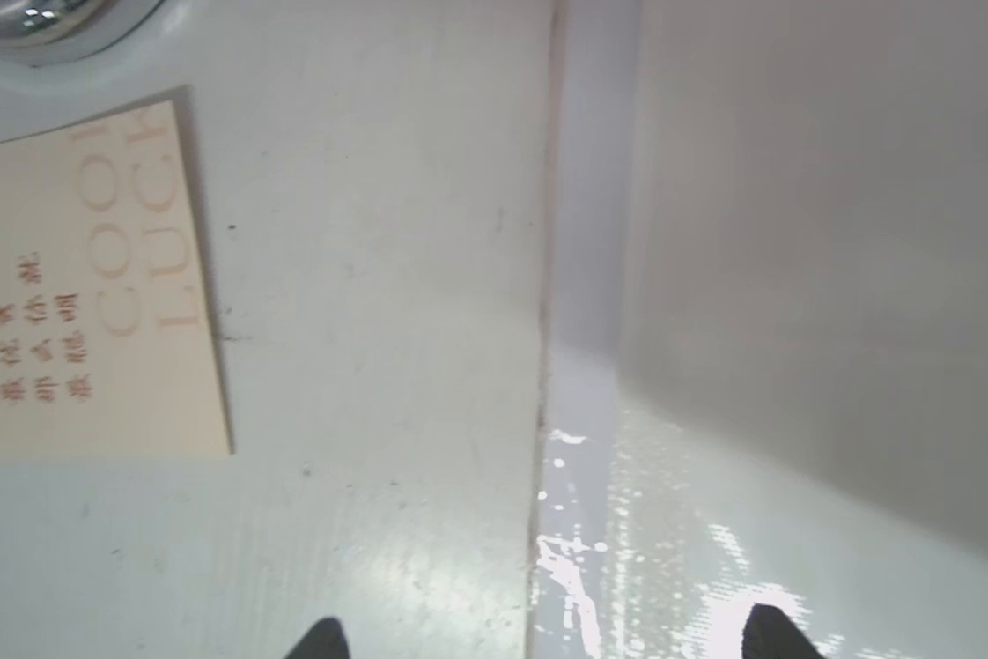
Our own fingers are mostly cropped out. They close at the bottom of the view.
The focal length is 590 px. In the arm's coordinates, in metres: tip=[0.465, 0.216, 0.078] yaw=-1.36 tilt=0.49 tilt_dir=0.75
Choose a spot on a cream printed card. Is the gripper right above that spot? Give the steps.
Cream printed card: pixel (51, 304)
Going straight down, the gripper lands at: (569, 494)
Error right in the picture: about -0.185 m
Error up in the picture: about 0.042 m
Picture right, in the arm's axes = (cos(yaw), sin(yaw)) = (cos(-1.36), sin(-1.36)) = (0.209, -0.978)
Picture up, in the arm's axes = (-sin(yaw), cos(yaw)) = (0.978, 0.209)
Move = error right * picture right + error up * picture up = -0.185 * (0.209, -0.978) + 0.042 * (0.978, 0.209) = (0.002, 0.190) m
New position = tip + move = (0.465, 0.216) + (0.002, 0.190) = (0.467, 0.406) m
Length of the move = sqrt(0.002^2 + 0.190^2) = 0.190 m
Lined up (within 0.02 m)? 0.190 >= 0.02, so no
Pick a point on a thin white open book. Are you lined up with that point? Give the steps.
Thin white open book: pixel (901, 168)
Going straight down, the gripper lands at: (569, 494)
Error right in the picture: about 0.071 m
Error up in the picture: about 0.076 m
Picture right, in the arm's axes = (cos(yaw), sin(yaw)) = (cos(-1.36), sin(-1.36)) = (0.209, -0.978)
Picture up, in the arm's axes = (-sin(yaw), cos(yaw)) = (0.978, 0.209)
Move = error right * picture right + error up * picture up = 0.071 * (0.209, -0.978) + 0.076 * (0.978, 0.209) = (0.089, -0.054) m
New position = tip + move = (0.465, 0.216) + (0.089, -0.054) = (0.554, 0.162) m
Length of the move = sqrt(0.089^2 + (-0.054)^2) = 0.104 m
Lined up (within 0.02 m)? 0.104 >= 0.02, so no
